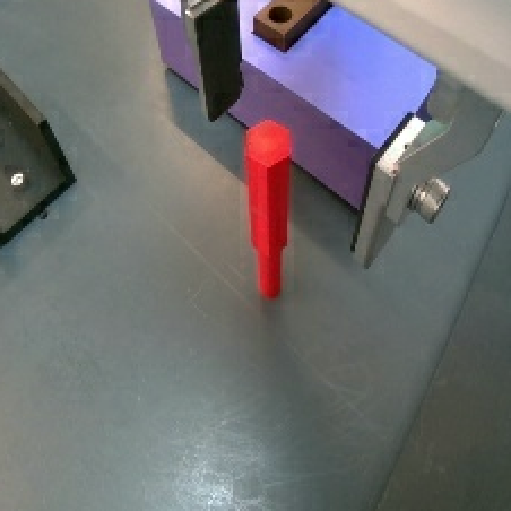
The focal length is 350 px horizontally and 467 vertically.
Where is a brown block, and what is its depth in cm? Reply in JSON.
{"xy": [286, 19], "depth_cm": 27.8}
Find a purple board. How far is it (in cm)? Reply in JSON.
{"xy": [342, 89], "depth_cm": 24.4}
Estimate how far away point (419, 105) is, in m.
0.235
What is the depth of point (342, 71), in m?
0.252
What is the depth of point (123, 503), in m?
0.184
